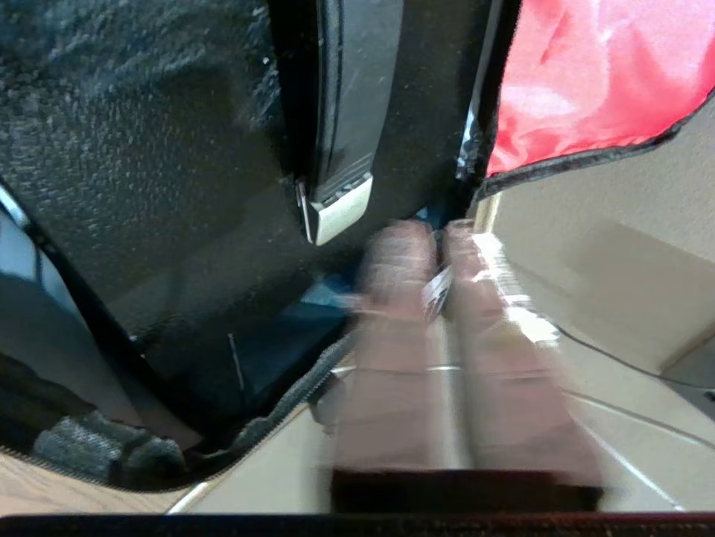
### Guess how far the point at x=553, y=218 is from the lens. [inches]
About 19.3 inches.

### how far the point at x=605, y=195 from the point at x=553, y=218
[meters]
The distance is about 0.074 meters.

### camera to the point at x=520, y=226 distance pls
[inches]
21.3 inches.

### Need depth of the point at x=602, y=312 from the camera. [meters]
The depth is 0.512 meters.

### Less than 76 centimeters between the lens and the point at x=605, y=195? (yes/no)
yes

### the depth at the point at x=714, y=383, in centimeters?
Roughly 43.6 centimeters from the viewpoint.

